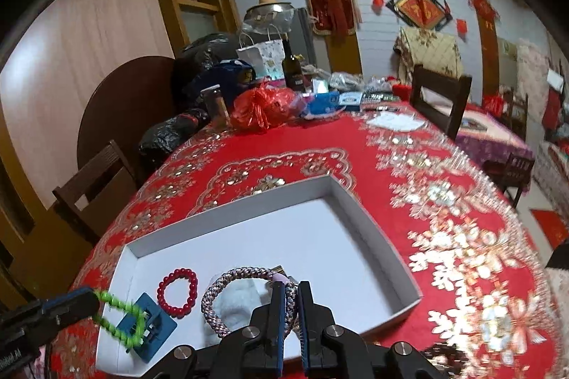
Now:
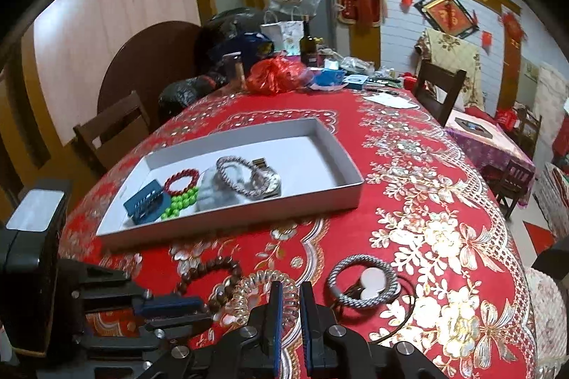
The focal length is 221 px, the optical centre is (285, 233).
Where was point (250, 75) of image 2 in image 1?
[234, 110]
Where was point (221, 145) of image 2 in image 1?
[218, 223]
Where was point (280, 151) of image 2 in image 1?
[293, 231]
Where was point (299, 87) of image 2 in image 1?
[290, 117]
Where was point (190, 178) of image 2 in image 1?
[187, 284]
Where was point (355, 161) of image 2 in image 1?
[391, 236]
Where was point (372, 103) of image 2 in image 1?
[378, 130]
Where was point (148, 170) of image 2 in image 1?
[135, 260]
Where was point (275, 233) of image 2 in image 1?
hidden
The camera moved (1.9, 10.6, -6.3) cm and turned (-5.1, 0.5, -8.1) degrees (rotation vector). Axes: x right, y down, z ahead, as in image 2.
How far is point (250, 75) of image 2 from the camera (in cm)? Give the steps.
Match in image 1: (234, 110)
Lens distortion: too large to triangulate
Depth by eye: about 66.9 cm
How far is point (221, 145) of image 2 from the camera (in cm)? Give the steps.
Match in image 1: (218, 223)
Lens distortion: too large to triangulate
Depth by eye: about 36.8 cm
